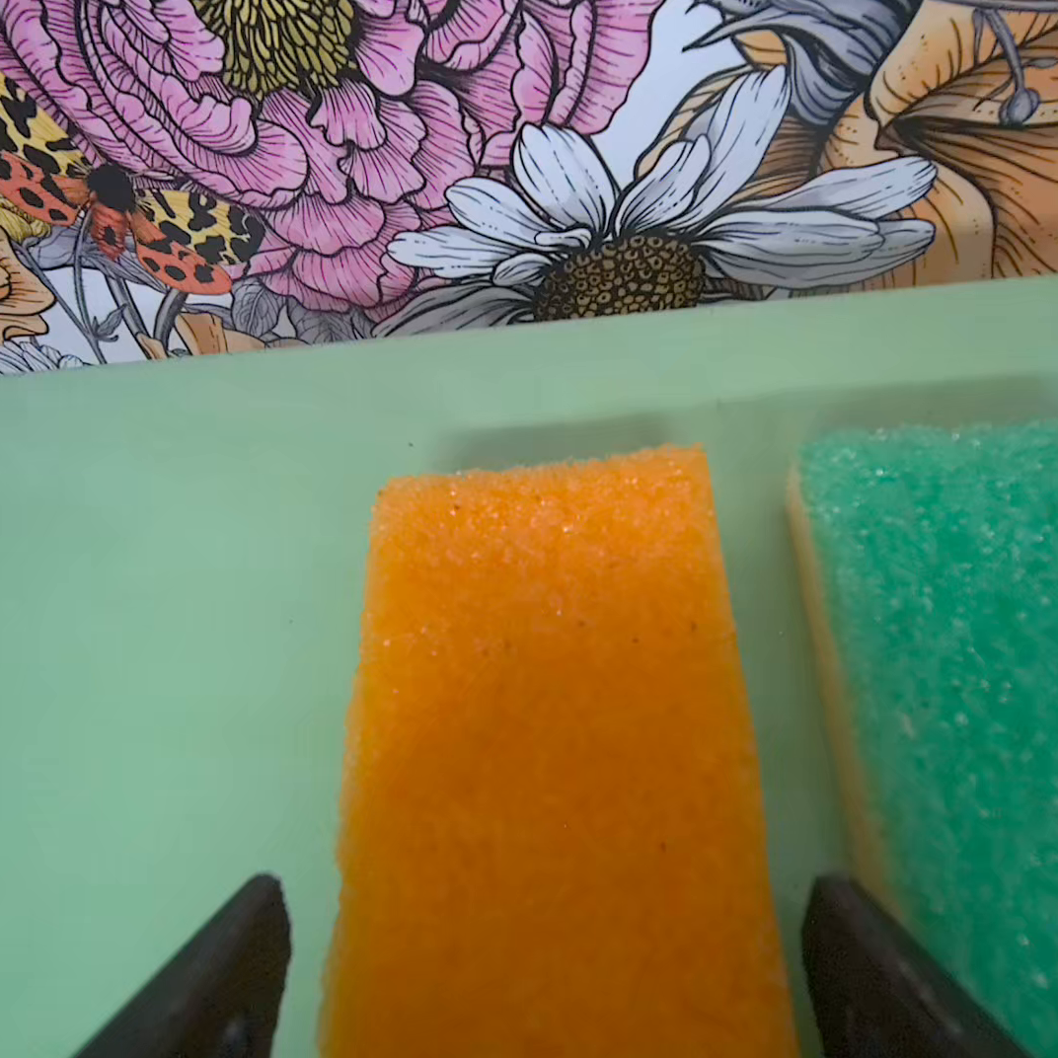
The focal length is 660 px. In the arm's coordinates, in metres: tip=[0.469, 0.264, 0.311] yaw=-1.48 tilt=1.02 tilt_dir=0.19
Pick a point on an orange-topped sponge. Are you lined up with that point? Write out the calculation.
Orange-topped sponge: pixel (555, 931)
Spot straight below the gripper: (540, 913)
Error right in the image ≈ 0.002 m
Error up in the image ≈ -0.002 m
Image right, in the arm's axes = (cos(yaw), sin(yaw)) = (cos(-1.48), sin(-1.48)) = (0.091, -0.996)
Image up, in the arm's axes = (-sin(yaw), cos(yaw)) = (0.996, 0.091)
Move = error right × image right + error up × image up = 0.002 × (0.091, -0.996) + (-0.002) × (0.996, 0.091) = (-0.002, -0.002) m
New position = tip + move = (0.469, 0.264) + (-0.002, -0.002) = (0.467, 0.262) m
Distance to move = √((-0.002)² + (-0.002)²) = 0.003 m
Lined up (within 0.02 m)? 0.003 < 0.02, so yes
